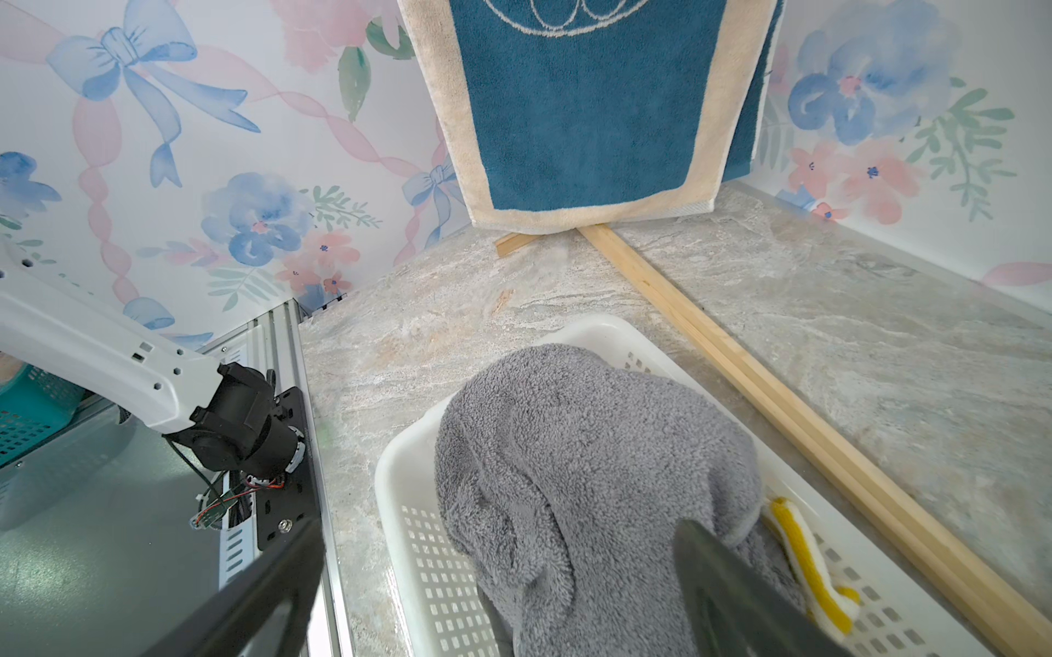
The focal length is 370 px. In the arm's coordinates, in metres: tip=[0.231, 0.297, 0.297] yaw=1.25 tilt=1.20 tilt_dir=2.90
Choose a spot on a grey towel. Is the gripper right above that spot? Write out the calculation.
Grey towel: at (568, 456)
Going straight down, the gripper lands at: (562, 615)
Gap right in the image ≈ 0.014 m
Gap up in the image ≈ 0.066 m
Image right, in the arm's axes = (cos(yaw), sin(yaw)) = (cos(1.25), sin(1.25)) = (0.315, 0.949)
Image up, in the arm's axes = (-sin(yaw), cos(yaw)) = (-0.949, 0.315)
Move = gap right × image right + gap up × image up = 0.014 × (0.315, 0.949) + 0.066 × (-0.949, 0.315) = (-0.058, 0.034) m
Target = tip + move = (0.231, 0.297) + (-0.058, 0.034) = (0.173, 0.331) m
Length of the move = √((-0.058)² + 0.034²) = 0.067 m
Lined up (within 0.02 m)? 0.067 ≥ 0.02, so no
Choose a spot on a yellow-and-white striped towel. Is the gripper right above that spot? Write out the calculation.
Yellow-and-white striped towel: at (807, 562)
Going straight down, the gripper lands at: (562, 615)
Gap right in the image ≈ 0.139 m
Gap up in the image ≈ 0.022 m
Image right, in the arm's axes = (cos(yaw), sin(yaw)) = (cos(1.25), sin(1.25)) = (0.315, 0.949)
Image up, in the arm's axes = (-sin(yaw), cos(yaw)) = (-0.949, 0.315)
Move = gap right × image right + gap up × image up = 0.139 × (0.315, 0.949) + 0.022 × (-0.949, 0.315) = (0.023, 0.139) m
Target = tip + move = (0.231, 0.297) + (0.023, 0.139) = (0.254, 0.436) m
Length of the move = √(0.023² + 0.139²) = 0.141 m
Lined up (within 0.02 m)? 0.141 ≥ 0.02, so no
